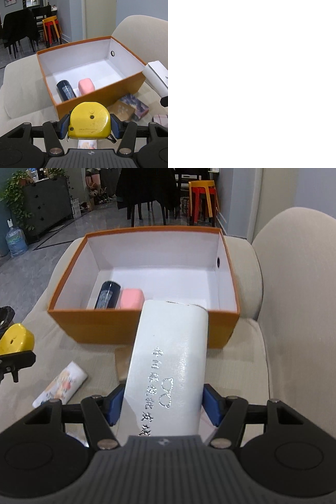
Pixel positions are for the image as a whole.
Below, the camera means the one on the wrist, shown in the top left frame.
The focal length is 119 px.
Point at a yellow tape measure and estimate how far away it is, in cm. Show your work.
Location: (90, 121)
Opposite edges: (69, 120), (110, 120)
Apparent size = 110 - 69 = 41 px
Physical size ≈ 4.4 cm
Depth = focal length * physical size / apparent size = 119 * 4.4 / 41 = 12.8 cm
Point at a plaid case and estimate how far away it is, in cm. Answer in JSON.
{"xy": [167, 122], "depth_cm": 26.9}
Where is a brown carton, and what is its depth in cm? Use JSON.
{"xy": [123, 111], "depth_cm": 27.9}
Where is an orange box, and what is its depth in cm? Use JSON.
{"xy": [99, 96], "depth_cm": 27.4}
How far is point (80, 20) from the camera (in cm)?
163.6
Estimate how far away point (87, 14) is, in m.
1.62
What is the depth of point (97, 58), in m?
0.48
